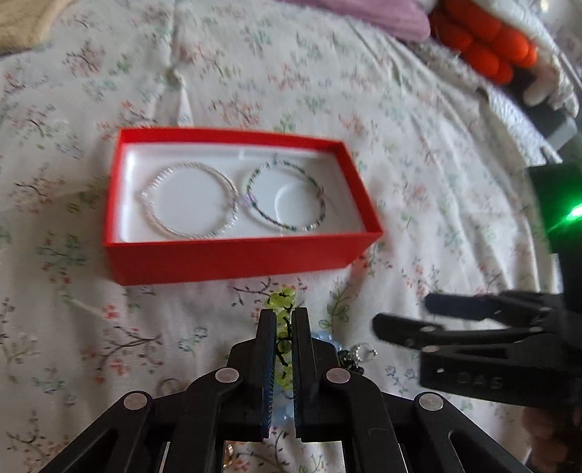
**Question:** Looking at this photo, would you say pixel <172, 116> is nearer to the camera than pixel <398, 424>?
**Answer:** no

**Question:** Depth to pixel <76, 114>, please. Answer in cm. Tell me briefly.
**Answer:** The z-distance from the camera to pixel <76, 114> is 21.6 cm.

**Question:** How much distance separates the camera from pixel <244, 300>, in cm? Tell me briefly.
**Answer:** The distance between the lens and pixel <244, 300> is 20.0 cm.

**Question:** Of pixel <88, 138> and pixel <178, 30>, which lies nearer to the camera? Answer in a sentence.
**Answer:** Between pixel <88, 138> and pixel <178, 30>, the one closer to the camera is pixel <88, 138>.

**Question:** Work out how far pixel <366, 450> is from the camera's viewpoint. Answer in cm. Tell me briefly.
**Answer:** The picture puts pixel <366, 450> at a depth of 4.6 cm.

